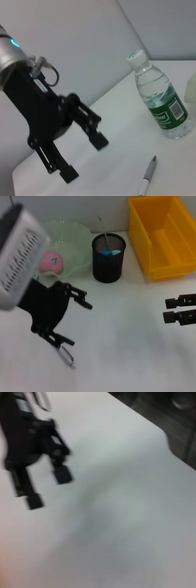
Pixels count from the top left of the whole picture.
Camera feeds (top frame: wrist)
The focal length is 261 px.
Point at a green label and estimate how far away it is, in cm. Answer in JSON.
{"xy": [165, 116], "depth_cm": 46.7}
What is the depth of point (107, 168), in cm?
54.6
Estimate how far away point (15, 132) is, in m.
0.831
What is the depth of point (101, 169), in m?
0.559
